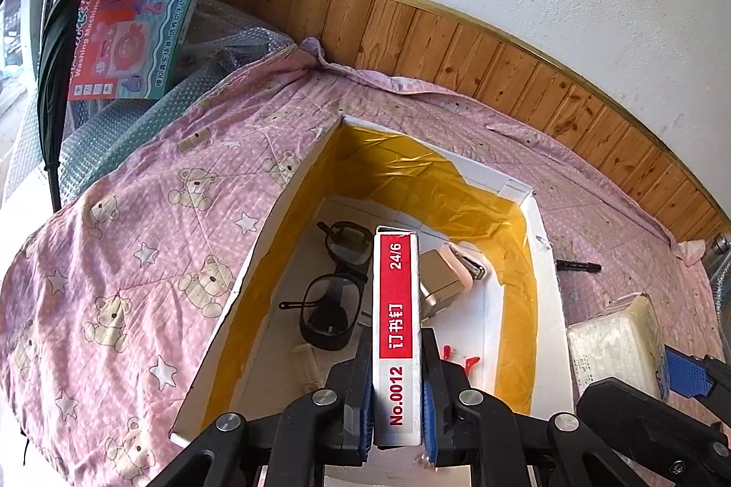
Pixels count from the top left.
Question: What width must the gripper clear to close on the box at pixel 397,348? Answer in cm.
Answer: 1.4 cm.

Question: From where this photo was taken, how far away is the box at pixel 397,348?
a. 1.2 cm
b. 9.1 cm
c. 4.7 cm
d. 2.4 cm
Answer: b

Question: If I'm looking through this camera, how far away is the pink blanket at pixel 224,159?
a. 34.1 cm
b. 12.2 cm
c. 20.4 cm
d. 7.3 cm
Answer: a

